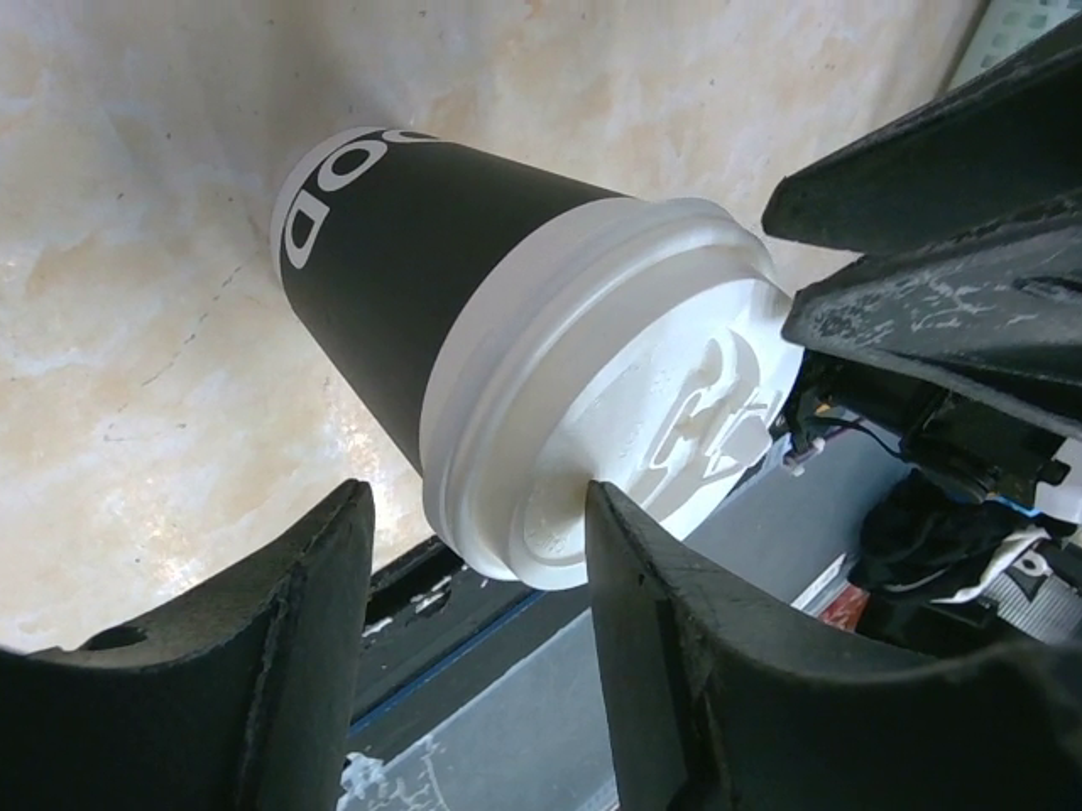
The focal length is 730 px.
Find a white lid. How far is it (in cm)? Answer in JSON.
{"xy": [611, 375], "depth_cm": 12.1}
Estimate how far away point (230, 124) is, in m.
0.183
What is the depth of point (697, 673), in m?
0.071
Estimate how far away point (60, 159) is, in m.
0.164
